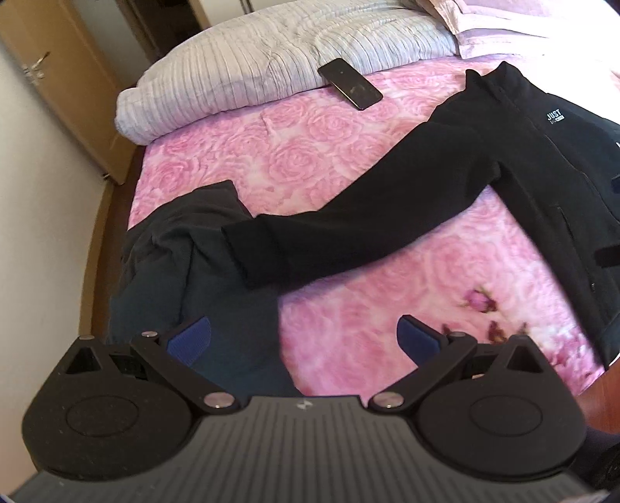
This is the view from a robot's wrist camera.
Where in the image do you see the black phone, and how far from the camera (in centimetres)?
x=351, y=89, 57.7 centimetres
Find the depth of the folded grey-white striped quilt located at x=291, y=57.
~58.2 centimetres
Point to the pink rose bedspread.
x=329, y=154
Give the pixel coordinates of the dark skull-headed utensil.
can't see any dark skull-headed utensil
